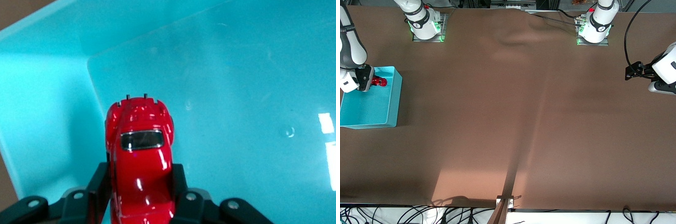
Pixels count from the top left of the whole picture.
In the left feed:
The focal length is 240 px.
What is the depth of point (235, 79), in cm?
19.0
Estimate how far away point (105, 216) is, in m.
0.168
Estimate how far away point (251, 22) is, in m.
0.180
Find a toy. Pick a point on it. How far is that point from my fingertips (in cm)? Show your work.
Where the fingertips would meet: at (142, 177), depth ≈ 16.4 cm
Toy: at (140, 173), depth ≈ 14.1 cm
Forward = object depth − fingertip depth = 14.1 − 16.4 = -2.3 cm
Right of the fingertips ≈ 0.0 cm
Down from the fingertips ≈ -1.1 cm
Straight-line distance = √(forward² + right² + down²) = √((-2.3)² + 0.0² + (-1.1)²) = 2.5 cm
